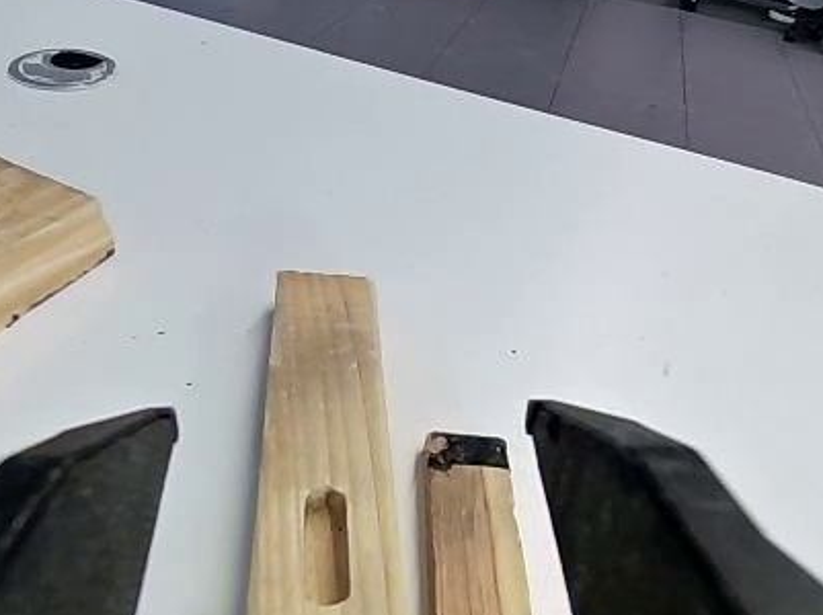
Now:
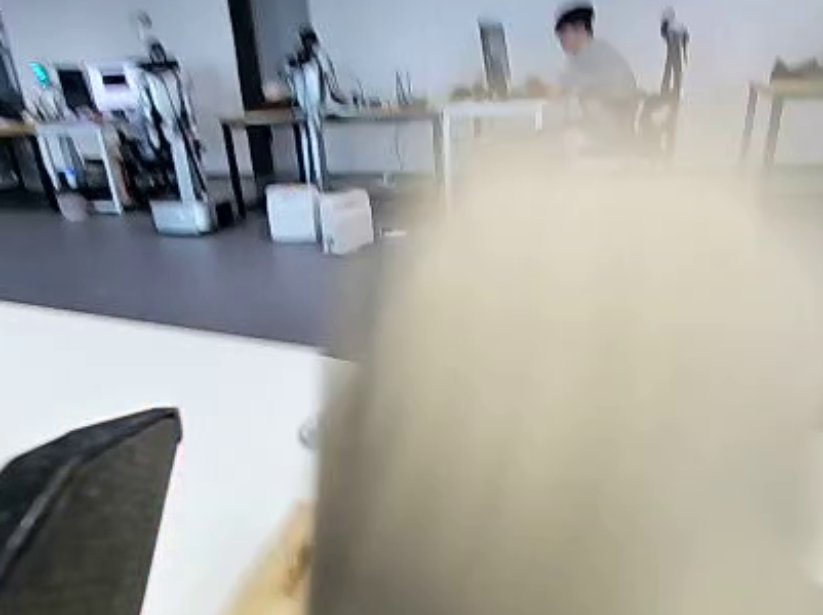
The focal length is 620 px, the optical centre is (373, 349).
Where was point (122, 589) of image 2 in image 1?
on the gripper
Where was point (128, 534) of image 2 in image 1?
on the gripper
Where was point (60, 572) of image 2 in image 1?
on the gripper
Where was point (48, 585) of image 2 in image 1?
on the gripper
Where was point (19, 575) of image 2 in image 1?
on the gripper
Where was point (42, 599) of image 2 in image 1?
on the gripper
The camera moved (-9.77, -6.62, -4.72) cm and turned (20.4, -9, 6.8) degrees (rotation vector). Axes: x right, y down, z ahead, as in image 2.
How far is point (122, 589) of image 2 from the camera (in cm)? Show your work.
Same point in image 1: it moves with the camera, so can't triangulate
Depth by eye: about 7.9 cm
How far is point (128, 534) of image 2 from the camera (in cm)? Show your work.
Same point in image 1: it moves with the camera, so can't triangulate
Depth by eye: about 8.1 cm
